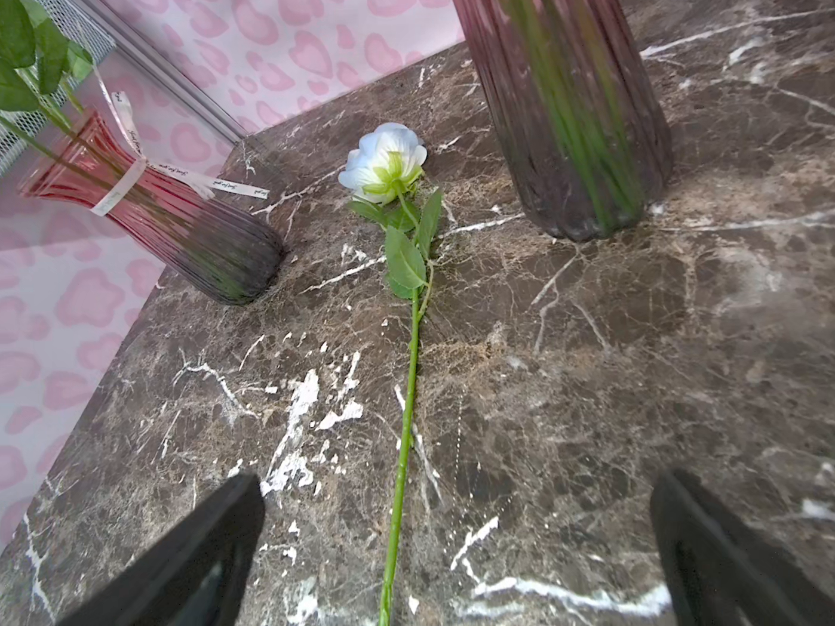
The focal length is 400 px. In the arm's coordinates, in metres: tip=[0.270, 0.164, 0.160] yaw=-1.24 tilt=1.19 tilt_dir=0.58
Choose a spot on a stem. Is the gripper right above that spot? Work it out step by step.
Stem: pixel (415, 333)
Going straight down, the gripper lands at: (607, 552)
Error right in the picture ≈ -0.117 m
Error up in the picture ≈ 0.140 m
Picture right, in the arm's axes = (cos(yaw), sin(yaw)) = (cos(-1.24), sin(-1.24)) = (0.325, -0.946)
Picture up, in the arm's axes = (-sin(yaw), cos(yaw)) = (0.946, 0.325)
Move = error right × picture right + error up × picture up = -0.117 × (0.325, -0.946) + 0.140 × (0.946, 0.325) = (0.094, 0.156) m
Goal = tip + move = (0.270, 0.164) + (0.094, 0.156) = (0.364, 0.320) m
Distance to move = √(0.094² + 0.156²) = 0.182 m
Lined up (within 0.02 m)? 0.182 ≥ 0.02, so no
